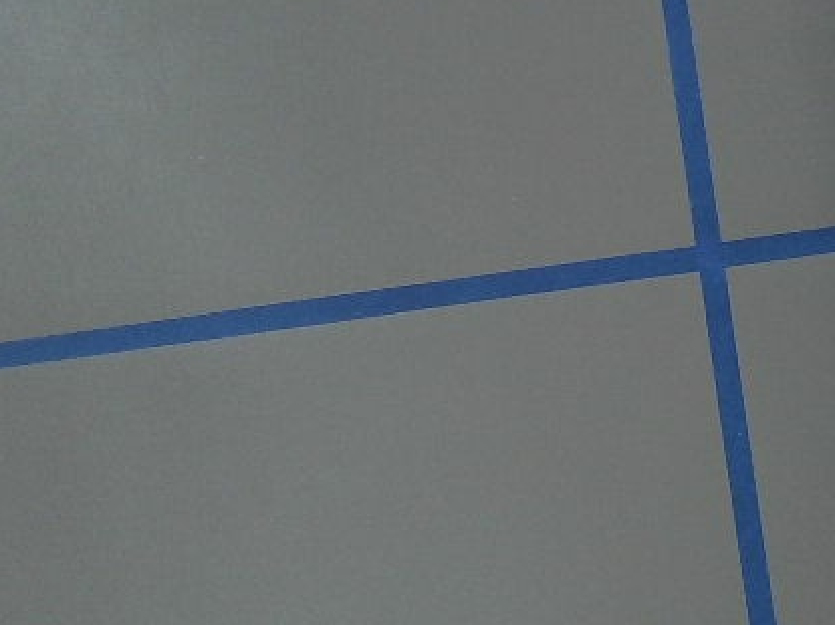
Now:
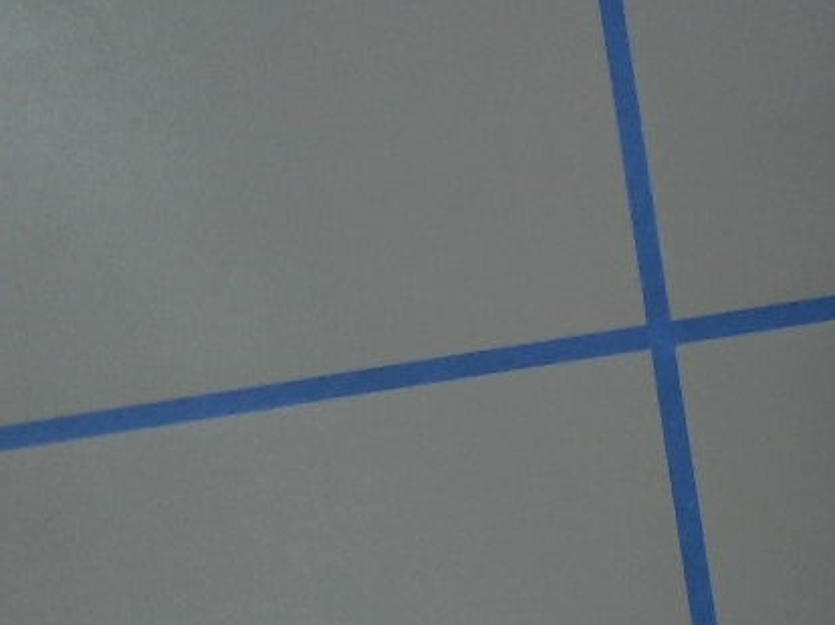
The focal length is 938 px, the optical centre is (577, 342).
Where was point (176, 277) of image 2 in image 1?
[198, 189]
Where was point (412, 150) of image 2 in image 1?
[450, 59]
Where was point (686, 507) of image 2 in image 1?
[734, 437]
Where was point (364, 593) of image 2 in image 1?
[394, 524]
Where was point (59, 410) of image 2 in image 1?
[71, 328]
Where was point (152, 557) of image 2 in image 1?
[169, 484]
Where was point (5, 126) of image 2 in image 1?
[16, 27]
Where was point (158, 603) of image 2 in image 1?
[175, 533]
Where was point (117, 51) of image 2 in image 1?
out of view
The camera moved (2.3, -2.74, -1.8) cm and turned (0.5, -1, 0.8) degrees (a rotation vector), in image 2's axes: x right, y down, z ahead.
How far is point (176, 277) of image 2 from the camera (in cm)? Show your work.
Same point in image 1: (198, 189)
Lens distortion: small
Without the rotation = (198, 189) rotated by (-0.5, 1, -0.8) degrees = (215, 204)
Parallax in y = 204 - 277 = -73 px
Pixels from centre = 204 - 342 = -138 px
Depth = (focal length · move down - pixels from centre · move ahead) / parallax = (938 · (-2.74) - (-138) · (-1.8)) / (-73) = (-2570.12 - 248.4) / (-73) = -2818.52 / (-73) = 38.6 cm
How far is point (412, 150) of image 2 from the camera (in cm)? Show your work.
Same point in image 1: (450, 59)
Lens distortion: small
Without the rotation = (450, 59) rotated by (-0.5, 1, -0.8) degrees = (463, 70)
Parallax in y = 70 - 150 = -80 px
Pixels from centre = 70 - 342 = -272 px
Depth = (focal length · move down - pixels from centre · move ahead) / parallax = (938 · (-2.74) - (-272) · (-1.8)) / (-80) = (-2570.12 - 489.6) / (-80) = -3059.72 / (-80) = 38.2 cm
